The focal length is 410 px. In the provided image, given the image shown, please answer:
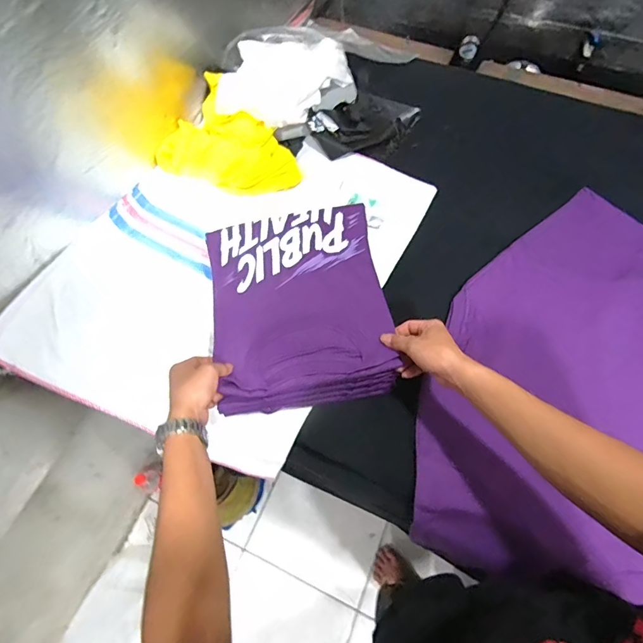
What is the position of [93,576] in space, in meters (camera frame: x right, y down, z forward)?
(-0.646, 0.721, 1.172)

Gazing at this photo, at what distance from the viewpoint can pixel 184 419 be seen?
0.497m

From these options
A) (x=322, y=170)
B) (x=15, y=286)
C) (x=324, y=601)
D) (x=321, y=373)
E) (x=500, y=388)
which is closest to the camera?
(x=500, y=388)

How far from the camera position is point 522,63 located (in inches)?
45.77

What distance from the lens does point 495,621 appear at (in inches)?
21.51

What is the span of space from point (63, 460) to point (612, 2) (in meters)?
1.808

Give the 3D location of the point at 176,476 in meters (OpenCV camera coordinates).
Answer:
(-0.154, 0.165, 0.441)

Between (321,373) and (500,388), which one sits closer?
(500,388)

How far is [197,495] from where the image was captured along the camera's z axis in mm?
439

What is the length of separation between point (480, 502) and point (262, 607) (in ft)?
3.095

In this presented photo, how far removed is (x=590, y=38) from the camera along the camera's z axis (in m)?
1.166

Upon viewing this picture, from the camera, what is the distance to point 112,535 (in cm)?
118.5

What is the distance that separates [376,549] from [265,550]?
346 mm

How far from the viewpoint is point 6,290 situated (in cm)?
67.4

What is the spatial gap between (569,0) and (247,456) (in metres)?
1.457

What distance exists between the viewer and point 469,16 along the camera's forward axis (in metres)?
1.264

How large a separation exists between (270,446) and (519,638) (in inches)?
17.10

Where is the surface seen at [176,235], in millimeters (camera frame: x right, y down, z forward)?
(-297, -177, 847)

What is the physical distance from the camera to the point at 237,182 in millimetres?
890

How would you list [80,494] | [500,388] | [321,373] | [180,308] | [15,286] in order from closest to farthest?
[500,388]
[321,373]
[15,286]
[180,308]
[80,494]

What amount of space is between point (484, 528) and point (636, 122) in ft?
3.042

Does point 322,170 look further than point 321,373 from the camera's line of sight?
Yes

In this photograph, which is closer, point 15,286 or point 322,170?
point 15,286
